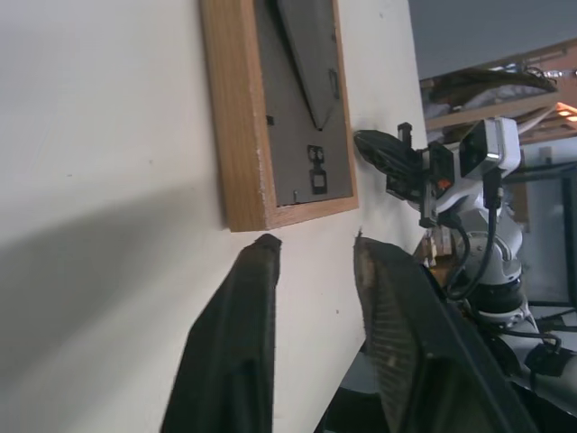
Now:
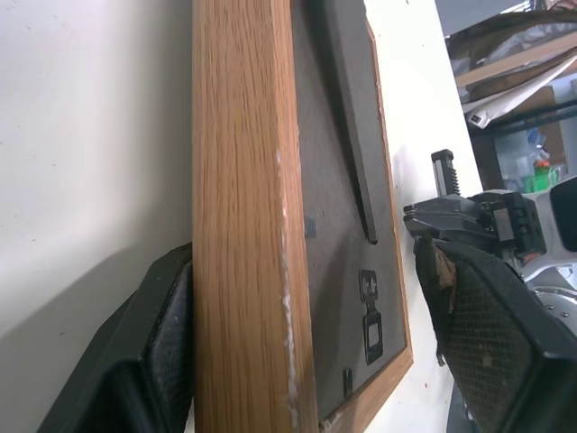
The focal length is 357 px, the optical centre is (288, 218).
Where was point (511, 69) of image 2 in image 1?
hidden
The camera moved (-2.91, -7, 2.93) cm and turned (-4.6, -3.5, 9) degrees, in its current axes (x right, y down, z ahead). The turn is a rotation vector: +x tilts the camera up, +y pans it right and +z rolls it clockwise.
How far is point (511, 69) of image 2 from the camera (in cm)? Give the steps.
Match in image 1: hidden, so can't triangulate
Estimated depth ~ 109.7 cm
